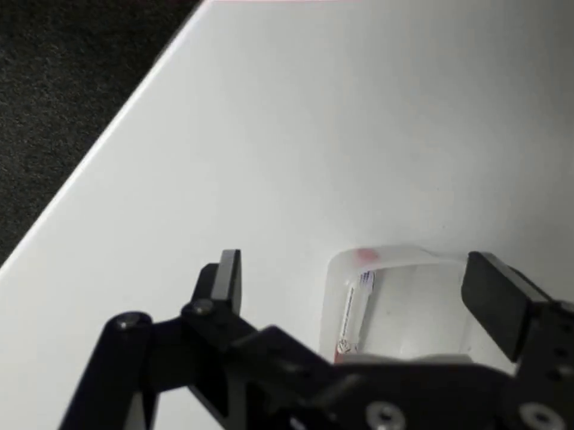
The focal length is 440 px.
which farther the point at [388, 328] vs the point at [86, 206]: point at [388, 328]
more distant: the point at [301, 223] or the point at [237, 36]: point at [301, 223]
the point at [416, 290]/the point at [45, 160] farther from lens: point at [45, 160]
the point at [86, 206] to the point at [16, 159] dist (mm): 1089
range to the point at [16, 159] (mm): 1176
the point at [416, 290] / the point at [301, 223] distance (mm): 126
